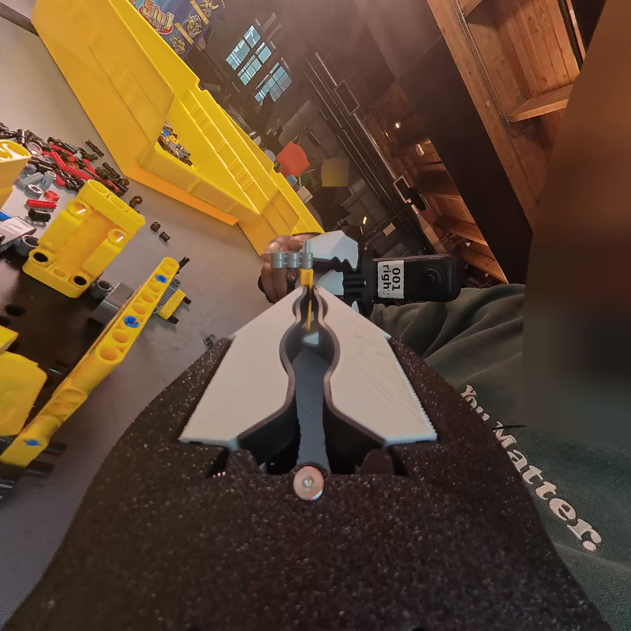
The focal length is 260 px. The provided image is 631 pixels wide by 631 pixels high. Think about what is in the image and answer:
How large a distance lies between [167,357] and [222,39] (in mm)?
5279

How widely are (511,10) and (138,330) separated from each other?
4547 mm

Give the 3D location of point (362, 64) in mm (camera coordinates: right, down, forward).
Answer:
(713, -3846, 4057)

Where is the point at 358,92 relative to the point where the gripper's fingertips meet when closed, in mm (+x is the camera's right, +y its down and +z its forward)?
(716, -3684, 4231)

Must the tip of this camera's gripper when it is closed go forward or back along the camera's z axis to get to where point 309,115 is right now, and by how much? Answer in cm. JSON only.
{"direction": "forward", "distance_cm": 446.2}

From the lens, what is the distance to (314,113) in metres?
4.62

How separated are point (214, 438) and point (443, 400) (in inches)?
2.41

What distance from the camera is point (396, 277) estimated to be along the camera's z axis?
27.7cm

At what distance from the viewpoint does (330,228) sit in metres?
4.24

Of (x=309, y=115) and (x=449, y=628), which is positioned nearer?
(x=449, y=628)

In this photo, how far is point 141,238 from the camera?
0.24 m

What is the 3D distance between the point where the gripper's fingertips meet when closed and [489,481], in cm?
11.5

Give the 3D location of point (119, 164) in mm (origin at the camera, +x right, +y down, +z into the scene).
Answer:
(-211, -162, 285)

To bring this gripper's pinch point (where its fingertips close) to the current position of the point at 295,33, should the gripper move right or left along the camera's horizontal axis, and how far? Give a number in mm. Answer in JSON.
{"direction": "left", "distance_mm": 296}

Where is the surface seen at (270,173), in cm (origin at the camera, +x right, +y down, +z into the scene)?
(-11.5, -36.6, 67.9)

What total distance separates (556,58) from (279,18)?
3.55 metres

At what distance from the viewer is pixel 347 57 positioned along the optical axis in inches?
160.50

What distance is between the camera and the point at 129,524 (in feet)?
0.16

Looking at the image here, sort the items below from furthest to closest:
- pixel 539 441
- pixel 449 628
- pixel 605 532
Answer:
pixel 539 441 > pixel 605 532 > pixel 449 628

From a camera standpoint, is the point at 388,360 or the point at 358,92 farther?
the point at 358,92

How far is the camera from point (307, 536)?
0.04 meters

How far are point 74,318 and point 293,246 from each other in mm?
179

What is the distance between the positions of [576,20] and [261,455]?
3.44 metres

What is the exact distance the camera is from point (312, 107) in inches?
180.16

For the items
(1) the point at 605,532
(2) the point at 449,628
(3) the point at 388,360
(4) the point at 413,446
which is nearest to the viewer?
(2) the point at 449,628

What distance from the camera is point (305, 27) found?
3.83 m

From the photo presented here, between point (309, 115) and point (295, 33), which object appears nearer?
point (295, 33)
